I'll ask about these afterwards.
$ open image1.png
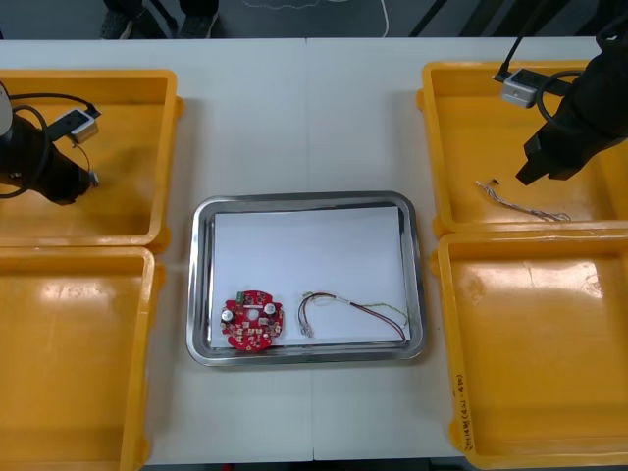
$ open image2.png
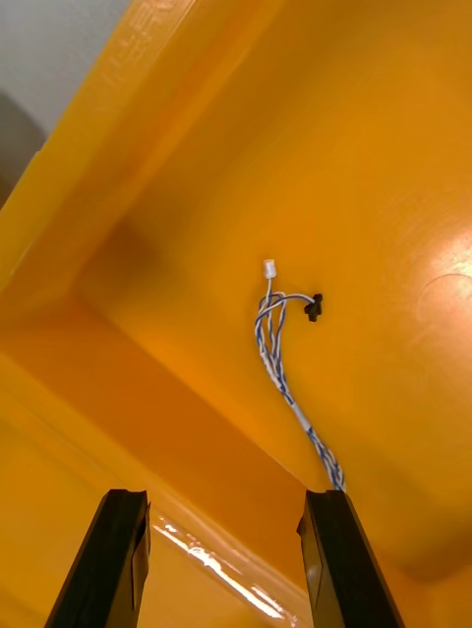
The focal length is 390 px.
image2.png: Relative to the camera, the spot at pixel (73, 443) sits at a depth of 175mm.
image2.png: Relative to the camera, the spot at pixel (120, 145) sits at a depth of 141mm.
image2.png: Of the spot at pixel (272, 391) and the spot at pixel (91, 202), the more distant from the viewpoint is the spot at pixel (272, 391).
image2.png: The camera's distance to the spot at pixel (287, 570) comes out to 189mm.
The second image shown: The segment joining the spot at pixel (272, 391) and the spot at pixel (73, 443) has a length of 108mm.
